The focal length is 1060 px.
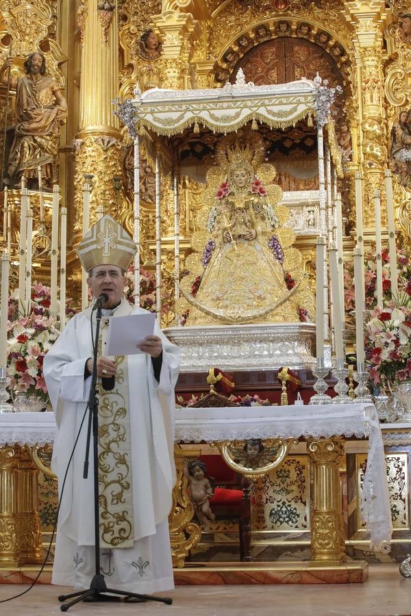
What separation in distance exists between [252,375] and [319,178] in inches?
74.2

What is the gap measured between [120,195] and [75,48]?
2.05 metres

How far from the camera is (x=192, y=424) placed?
5891 millimetres

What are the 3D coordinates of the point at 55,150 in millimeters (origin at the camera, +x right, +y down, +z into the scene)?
(-1669, -1745, 11711)

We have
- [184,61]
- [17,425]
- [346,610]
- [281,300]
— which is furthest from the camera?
[184,61]

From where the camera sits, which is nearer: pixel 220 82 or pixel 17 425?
pixel 17 425

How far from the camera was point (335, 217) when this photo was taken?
939 cm

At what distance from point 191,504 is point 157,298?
12.4 feet

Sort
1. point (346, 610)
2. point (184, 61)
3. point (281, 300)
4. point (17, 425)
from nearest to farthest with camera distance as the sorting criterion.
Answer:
point (346, 610)
point (17, 425)
point (281, 300)
point (184, 61)

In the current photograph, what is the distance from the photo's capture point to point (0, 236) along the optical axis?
1139cm

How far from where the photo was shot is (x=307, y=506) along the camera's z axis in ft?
21.5

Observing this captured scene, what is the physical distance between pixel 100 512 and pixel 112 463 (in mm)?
254

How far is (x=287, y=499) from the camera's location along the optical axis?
6609 millimetres

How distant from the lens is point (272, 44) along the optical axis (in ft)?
39.9

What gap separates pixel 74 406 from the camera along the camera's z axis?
213 inches

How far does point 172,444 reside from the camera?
5.45 meters

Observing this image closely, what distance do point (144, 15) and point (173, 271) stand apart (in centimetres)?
330

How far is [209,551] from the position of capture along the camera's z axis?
6.71 m

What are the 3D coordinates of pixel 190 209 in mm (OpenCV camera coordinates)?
(-165, -1054, 11312)

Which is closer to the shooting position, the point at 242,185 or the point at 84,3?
the point at 242,185

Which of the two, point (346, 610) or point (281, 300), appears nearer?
point (346, 610)

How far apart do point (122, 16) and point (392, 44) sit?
3.11 m

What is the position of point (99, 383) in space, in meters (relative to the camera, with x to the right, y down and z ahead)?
(-0.54, 0.39, 5.39)
